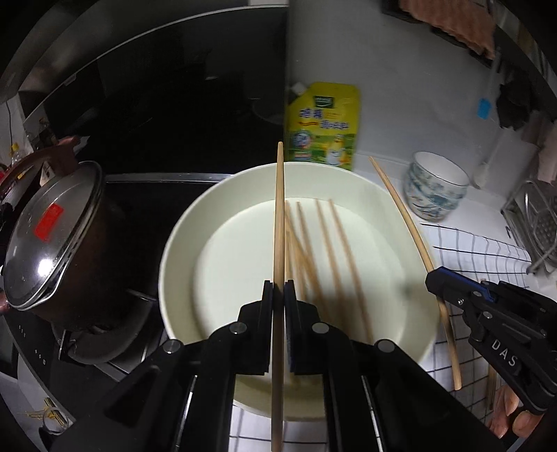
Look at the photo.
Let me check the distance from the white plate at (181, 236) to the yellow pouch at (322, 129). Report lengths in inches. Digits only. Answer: 11.2
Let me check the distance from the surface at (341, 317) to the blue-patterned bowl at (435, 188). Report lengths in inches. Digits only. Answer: 9.6
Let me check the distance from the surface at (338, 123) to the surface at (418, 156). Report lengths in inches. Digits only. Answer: 6.1
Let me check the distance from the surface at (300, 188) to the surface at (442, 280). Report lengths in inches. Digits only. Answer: 8.7
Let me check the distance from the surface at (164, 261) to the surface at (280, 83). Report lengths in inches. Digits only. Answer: 10.1
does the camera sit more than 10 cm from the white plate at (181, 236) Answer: Yes.
